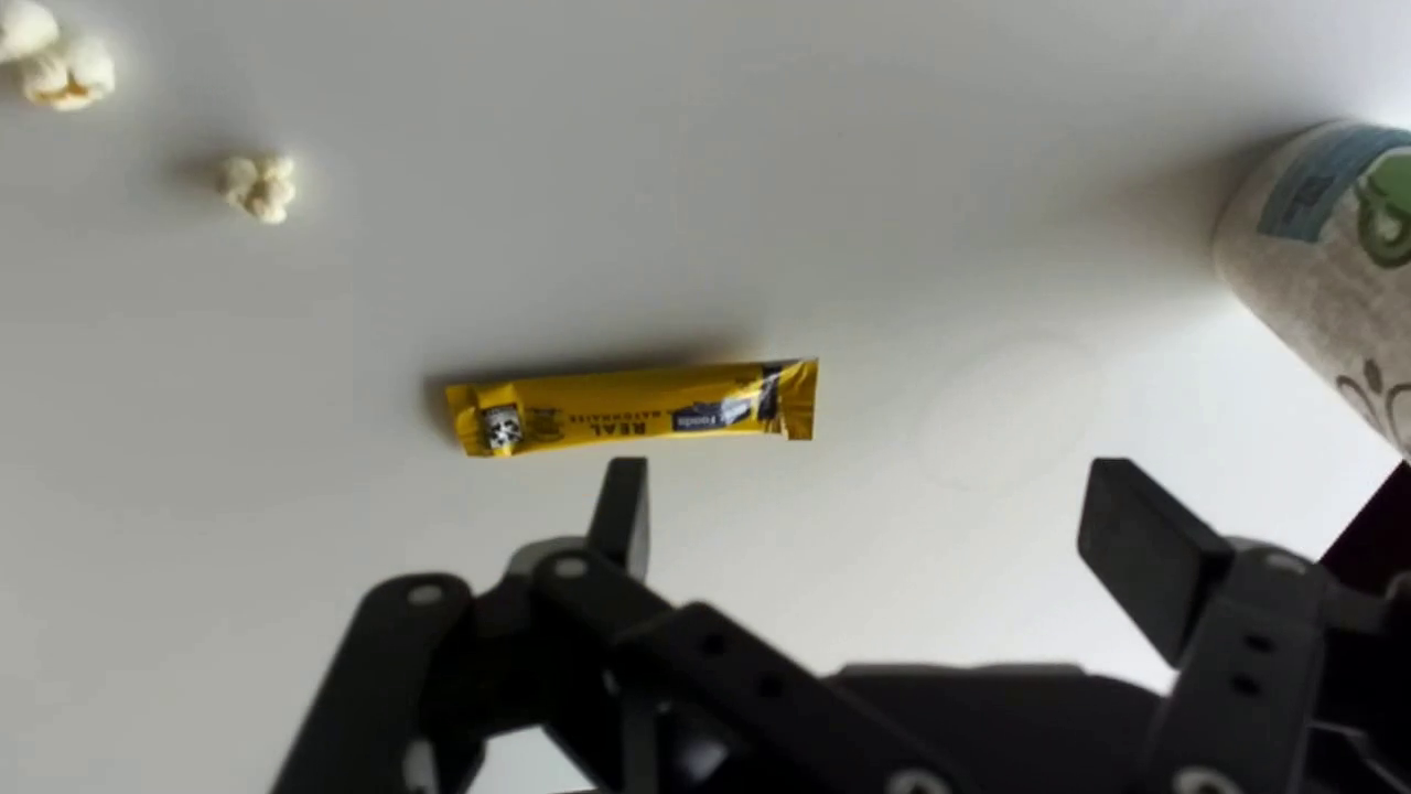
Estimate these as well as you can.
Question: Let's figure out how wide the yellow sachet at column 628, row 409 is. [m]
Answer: It measures about 0.02 meters.

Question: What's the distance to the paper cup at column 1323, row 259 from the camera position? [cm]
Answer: The paper cup at column 1323, row 259 sits about 21 centimeters away.

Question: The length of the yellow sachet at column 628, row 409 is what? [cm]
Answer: Maybe 11 centimeters.

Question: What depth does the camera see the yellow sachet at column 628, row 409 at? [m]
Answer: Somewhere near 0.24 meters.

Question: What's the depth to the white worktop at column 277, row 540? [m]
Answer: Its depth is about 0.26 meters.

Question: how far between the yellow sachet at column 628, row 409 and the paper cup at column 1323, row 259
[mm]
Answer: Around 190 millimeters.

